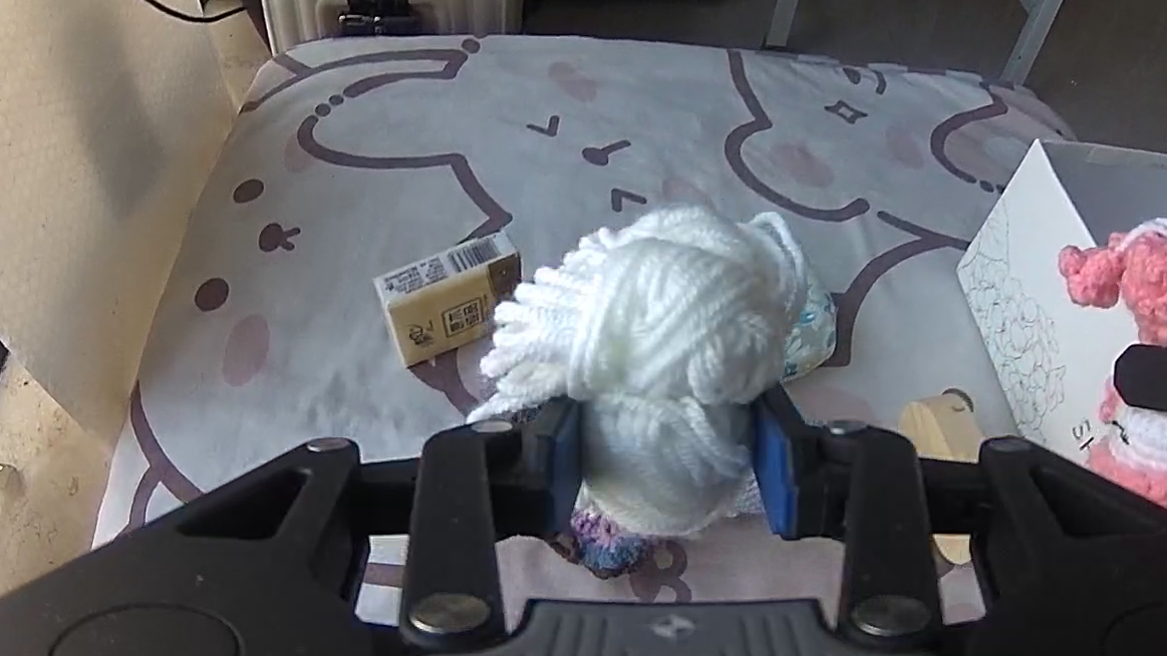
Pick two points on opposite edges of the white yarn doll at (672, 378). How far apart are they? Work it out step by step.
Actual size ≈ 5.2 cm
Edge pixels: (575, 249), (748, 480)
Size in the image = sqrt((748 - 575)^2 + (480 - 249)^2) = 289 px
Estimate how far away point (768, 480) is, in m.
0.114
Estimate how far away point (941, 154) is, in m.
0.579
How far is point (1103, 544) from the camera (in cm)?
6.4
